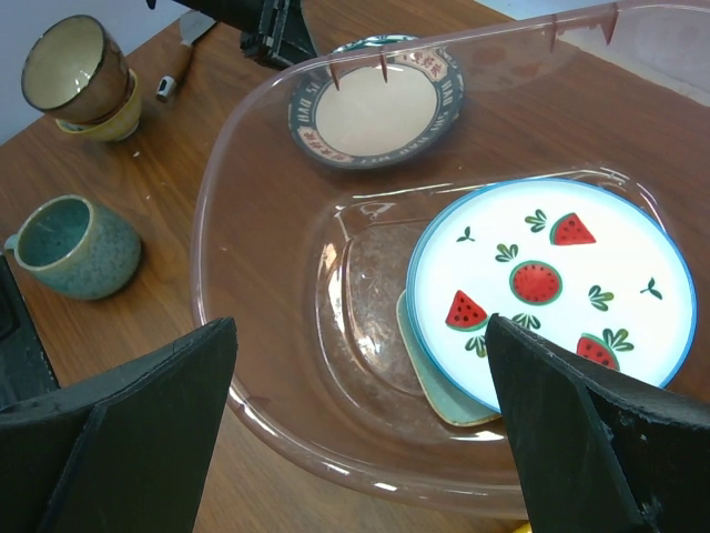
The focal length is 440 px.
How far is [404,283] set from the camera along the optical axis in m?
0.43

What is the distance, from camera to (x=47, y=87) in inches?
20.37

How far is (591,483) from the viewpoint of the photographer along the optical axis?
8.0 cm

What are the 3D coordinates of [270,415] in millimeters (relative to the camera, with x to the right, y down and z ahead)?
(-52, 80, 243)

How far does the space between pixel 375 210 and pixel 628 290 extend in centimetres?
25.3

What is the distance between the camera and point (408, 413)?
1.241ft

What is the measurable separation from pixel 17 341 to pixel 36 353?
0.120 feet

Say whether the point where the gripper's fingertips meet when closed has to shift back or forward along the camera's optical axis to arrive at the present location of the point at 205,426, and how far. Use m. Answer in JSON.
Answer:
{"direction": "back", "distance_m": 0.029}

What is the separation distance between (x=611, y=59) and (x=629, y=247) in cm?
14.9

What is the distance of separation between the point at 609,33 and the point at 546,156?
0.15 meters

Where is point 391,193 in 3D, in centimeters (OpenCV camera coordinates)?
(3.0, -8.8, 48.2)

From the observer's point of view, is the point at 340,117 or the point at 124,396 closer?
the point at 124,396

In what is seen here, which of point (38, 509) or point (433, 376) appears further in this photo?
point (433, 376)

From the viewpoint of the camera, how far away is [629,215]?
1.149ft

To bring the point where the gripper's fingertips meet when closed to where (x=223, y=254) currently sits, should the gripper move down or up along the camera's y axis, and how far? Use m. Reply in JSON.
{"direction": "up", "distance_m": 0.032}

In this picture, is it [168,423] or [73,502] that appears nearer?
[73,502]

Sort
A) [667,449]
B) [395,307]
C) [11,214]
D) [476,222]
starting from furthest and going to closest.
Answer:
[11,214] > [395,307] > [476,222] > [667,449]

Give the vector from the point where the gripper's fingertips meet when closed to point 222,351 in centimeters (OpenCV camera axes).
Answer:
(-4.3, 0.6, -1.4)

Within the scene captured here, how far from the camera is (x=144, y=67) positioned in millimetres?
690

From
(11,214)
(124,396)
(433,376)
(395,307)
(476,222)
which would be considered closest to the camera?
(124,396)

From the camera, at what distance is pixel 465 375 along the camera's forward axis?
33.2cm

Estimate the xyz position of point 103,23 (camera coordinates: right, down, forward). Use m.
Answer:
(-0.417, -0.399, 0.691)

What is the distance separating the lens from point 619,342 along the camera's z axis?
0.32m

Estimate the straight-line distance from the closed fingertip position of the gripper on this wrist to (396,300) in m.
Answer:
0.28

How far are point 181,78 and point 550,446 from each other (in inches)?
28.06

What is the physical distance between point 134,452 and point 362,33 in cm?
64.7

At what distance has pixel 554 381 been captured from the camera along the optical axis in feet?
0.32
